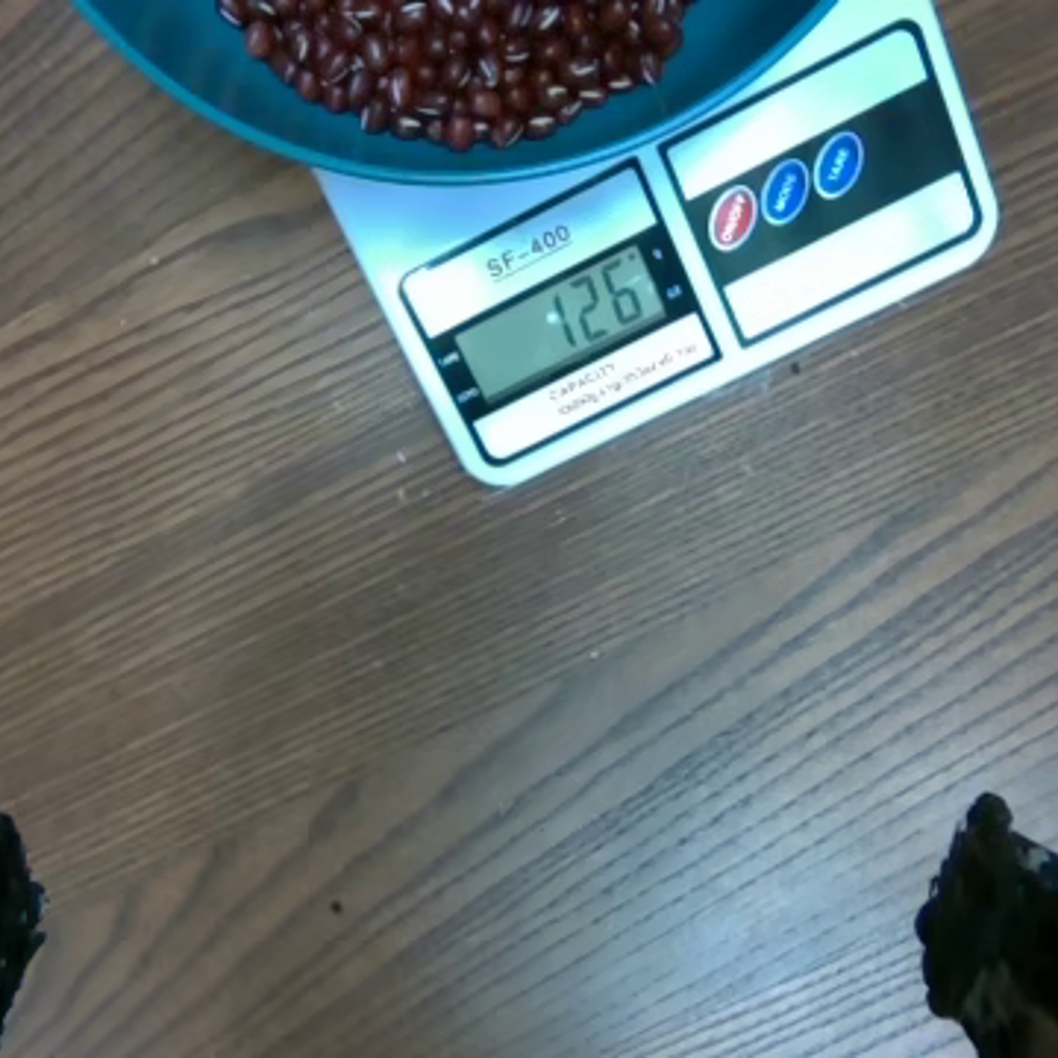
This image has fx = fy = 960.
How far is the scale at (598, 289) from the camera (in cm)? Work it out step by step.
True size ≈ 15.4 cm
Opposite edges: (398, 335), (976, 143)
Size in pixels = √((976 - 398)² + (335 - 143)²) = 609 px
Distance = focal length · true size / size in pixels = 960 · 15.4 / 609 = 24.3 cm
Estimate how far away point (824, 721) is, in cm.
28.5
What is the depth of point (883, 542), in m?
0.275
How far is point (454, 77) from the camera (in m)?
0.205
